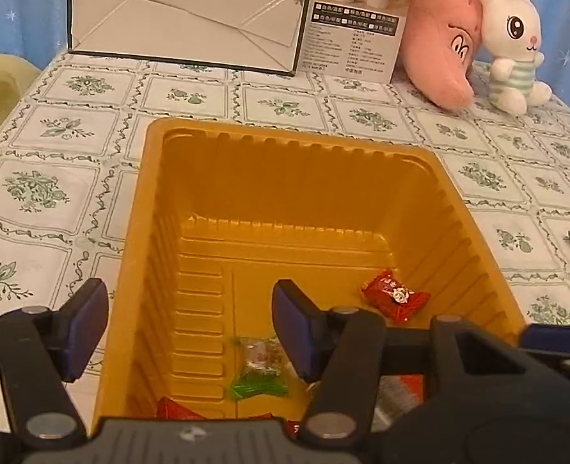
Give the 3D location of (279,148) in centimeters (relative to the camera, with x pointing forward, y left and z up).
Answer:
(32.5, 0.3, 5.7)

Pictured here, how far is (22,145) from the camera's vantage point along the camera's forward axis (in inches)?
13.80

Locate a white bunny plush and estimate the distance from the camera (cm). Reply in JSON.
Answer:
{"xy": [510, 42], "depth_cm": 54.8}

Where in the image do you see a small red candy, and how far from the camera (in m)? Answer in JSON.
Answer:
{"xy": [394, 293], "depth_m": 0.304}

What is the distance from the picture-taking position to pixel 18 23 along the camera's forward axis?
903 mm

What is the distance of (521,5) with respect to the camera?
21.41 inches

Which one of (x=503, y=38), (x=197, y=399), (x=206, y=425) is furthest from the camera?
(x=503, y=38)

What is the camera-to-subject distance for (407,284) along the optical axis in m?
0.34

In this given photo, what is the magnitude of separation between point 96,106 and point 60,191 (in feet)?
0.42

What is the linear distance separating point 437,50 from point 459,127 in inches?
4.16

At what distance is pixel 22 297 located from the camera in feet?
0.83

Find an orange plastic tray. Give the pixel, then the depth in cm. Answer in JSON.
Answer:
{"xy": [339, 158], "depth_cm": 33.6}

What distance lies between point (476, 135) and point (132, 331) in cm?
47.8

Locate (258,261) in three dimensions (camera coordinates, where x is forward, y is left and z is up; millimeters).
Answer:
(326, 18, -20)

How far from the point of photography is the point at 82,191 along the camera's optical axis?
0.33 metres

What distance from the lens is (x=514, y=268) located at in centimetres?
37.6

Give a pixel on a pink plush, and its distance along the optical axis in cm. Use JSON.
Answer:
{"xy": [444, 49], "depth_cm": 55.9}

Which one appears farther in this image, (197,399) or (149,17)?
(149,17)

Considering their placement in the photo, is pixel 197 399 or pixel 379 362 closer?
pixel 379 362

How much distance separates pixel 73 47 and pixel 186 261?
0.34m

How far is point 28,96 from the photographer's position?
40.8 centimetres
